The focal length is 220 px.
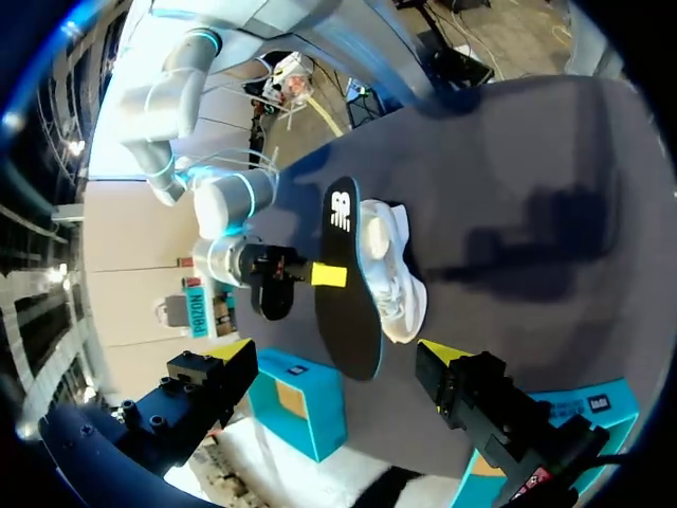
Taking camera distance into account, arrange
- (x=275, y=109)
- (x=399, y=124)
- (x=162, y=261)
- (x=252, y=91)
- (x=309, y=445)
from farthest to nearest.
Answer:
(x=275, y=109), (x=252, y=91), (x=162, y=261), (x=309, y=445), (x=399, y=124)

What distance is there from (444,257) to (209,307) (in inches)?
67.67

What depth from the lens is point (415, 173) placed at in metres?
0.42

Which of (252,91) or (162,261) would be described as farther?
(252,91)

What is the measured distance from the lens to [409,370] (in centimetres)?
44.4

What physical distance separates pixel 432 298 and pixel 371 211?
211 mm

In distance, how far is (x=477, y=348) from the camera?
1.142 feet

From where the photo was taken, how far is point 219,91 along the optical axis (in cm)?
178.8

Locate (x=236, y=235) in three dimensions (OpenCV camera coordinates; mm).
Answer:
(-185, -44, 382)

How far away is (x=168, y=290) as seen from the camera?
5.553 ft

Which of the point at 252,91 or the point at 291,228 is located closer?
the point at 291,228

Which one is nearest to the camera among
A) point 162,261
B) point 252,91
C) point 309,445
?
point 309,445

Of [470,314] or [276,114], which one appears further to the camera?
[276,114]

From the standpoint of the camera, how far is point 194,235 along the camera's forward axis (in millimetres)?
1846

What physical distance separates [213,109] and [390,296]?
106.74 inches

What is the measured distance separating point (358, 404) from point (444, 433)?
26.2cm

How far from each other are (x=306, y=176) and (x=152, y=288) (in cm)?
194.4

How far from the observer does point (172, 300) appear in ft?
4.63

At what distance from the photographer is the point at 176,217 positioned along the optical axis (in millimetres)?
1684

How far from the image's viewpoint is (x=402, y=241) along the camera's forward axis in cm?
42.7

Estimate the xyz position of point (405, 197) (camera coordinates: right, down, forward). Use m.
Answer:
(0.145, -0.130, 0.443)

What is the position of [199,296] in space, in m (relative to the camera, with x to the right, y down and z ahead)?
(-1.087, 0.296, 1.514)

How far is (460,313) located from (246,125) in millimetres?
2841
